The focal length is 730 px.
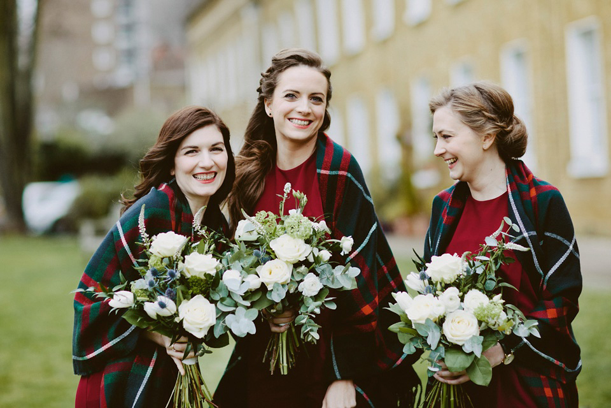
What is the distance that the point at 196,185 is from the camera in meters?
3.42

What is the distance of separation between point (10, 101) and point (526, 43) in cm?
1522

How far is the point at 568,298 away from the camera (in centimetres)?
309

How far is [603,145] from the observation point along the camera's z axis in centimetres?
1262

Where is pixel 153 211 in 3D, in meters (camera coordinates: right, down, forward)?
(-0.68, 0.04, 3.26)

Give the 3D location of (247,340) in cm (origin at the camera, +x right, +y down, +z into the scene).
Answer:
(-29, 67, 361)

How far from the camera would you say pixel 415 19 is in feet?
60.7

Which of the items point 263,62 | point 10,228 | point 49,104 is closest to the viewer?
point 10,228

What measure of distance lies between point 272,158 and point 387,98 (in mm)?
17977

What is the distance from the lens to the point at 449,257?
3.03 meters

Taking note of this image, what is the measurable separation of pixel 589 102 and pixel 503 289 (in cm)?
1074

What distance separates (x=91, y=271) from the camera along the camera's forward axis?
322 cm

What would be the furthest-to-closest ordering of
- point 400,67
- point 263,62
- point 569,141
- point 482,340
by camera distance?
point 263,62
point 400,67
point 569,141
point 482,340

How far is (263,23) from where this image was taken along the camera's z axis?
2998 cm

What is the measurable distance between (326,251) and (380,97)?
18.8m

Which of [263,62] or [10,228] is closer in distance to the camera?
[10,228]

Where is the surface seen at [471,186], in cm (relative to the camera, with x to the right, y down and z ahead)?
(77, -8, 339)

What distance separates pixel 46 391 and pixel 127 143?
1042 inches

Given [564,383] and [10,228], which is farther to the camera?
[10,228]

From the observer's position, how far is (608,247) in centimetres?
1195

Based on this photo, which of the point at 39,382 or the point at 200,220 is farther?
the point at 39,382

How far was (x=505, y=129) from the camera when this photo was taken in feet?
10.6

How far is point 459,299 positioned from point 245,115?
1.96 m
